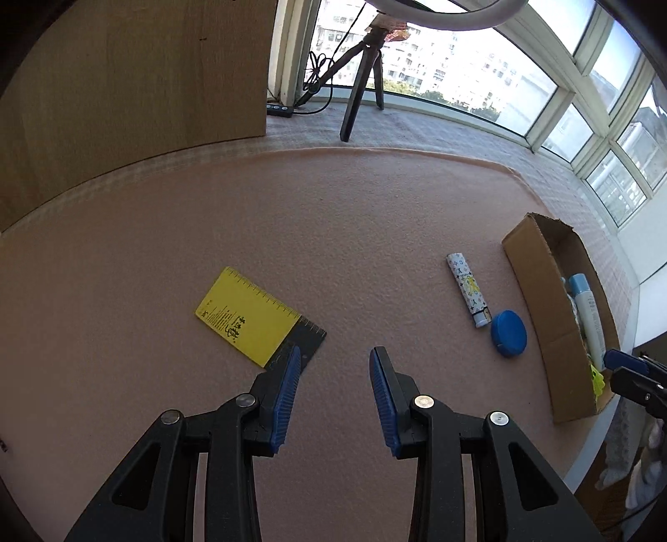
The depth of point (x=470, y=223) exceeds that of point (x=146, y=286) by 12.1 centimetres.
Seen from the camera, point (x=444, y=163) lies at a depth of 36.1 centimetres.
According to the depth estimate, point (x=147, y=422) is 12.8 centimetres from the camera.
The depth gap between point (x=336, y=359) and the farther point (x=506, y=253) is 10.1 centimetres.
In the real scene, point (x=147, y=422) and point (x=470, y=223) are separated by 39.9 centimetres, point to point.
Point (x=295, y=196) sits 25.4 centimetres from the camera.
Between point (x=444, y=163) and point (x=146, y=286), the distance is 43.7 centimetres.
